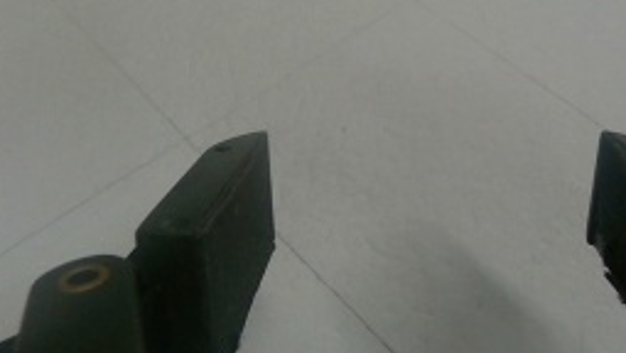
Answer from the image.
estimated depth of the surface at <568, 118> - 0.155 m
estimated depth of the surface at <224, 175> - 0.082 m
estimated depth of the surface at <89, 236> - 0.139 m
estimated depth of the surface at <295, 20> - 0.178 m
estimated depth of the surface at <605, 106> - 0.158 m
